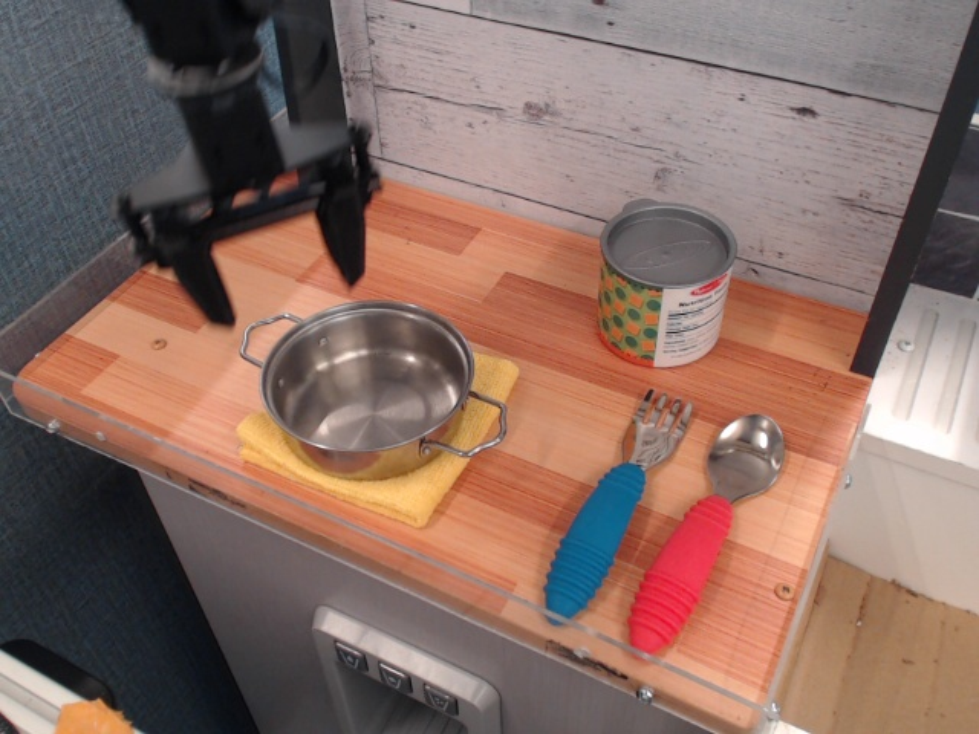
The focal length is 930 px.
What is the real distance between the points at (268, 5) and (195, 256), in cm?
9.7
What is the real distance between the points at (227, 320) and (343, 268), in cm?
5.3
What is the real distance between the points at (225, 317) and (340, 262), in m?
0.054
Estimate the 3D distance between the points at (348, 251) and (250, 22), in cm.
10.3
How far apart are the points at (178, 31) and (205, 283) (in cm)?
10.0
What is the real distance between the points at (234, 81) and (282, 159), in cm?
4.2
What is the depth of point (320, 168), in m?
0.381
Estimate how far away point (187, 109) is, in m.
0.324
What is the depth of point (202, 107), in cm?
32.6
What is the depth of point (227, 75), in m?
0.315
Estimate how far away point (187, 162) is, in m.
0.364
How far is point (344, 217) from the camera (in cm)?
37.6
